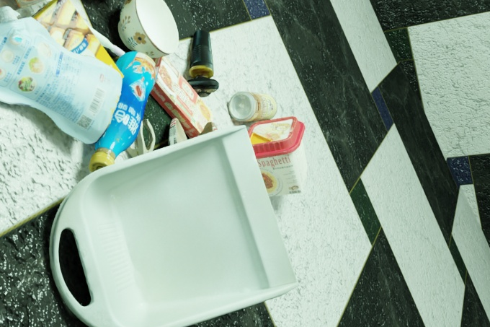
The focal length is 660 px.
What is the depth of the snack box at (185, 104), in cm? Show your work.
Endpoints: (159, 64), (210, 122)
Physical size ~ 13.0 cm
Size in pixels = sqrt((210 - 159)**2 + (122 - 64)**2) = 77 px
Distance = focal length * physical size / size in pixels = 660 * 13.0 / 77 = 111.4 cm
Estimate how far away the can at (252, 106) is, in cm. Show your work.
Endpoints: (228, 111), (276, 103)
Physical size ~ 9.8 cm
Size in pixels = sqrt((276 - 228)**2 + (111 - 103)**2) = 49 px
Distance = focal length * physical size / size in pixels = 660 * 9.8 / 49 = 132.0 cm
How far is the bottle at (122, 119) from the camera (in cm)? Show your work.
Endpoints: (139, 51), (109, 165)
Physical size ~ 16.2 cm
Size in pixels = sqrt((139 - 109)**2 + (165 - 51)**2) = 118 px
Distance = focal length * physical size / size in pixels = 660 * 16.2 / 118 = 90.6 cm
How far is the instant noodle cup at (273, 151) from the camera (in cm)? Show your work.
Endpoints: (276, 118), (276, 196)
Physical size ~ 14.9 cm
Size in pixels = 196 - 118 = 78 px
Distance = focal length * physical size / size in pixels = 660 * 14.9 / 78 = 126.1 cm
